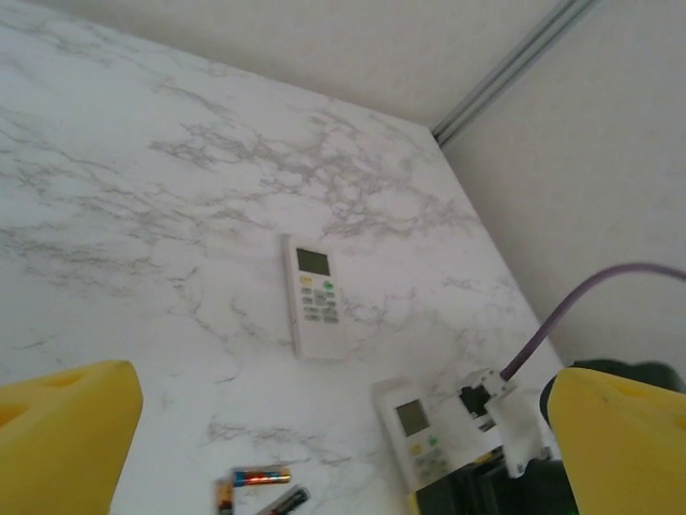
Query: Which way does the white rectangular plastic remote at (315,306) slide in the picture if it's pulled away from the white remote control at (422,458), right or left?
Result: left
Query: Does a band rising from the image's bottom edge touch the white rectangular plastic remote before it touches the white remote control?
Result: no
Query: If the image were wrongly displayed as its mirror image, which way would one look from the white rectangular plastic remote to find the white remote control, left or right?
Result: left
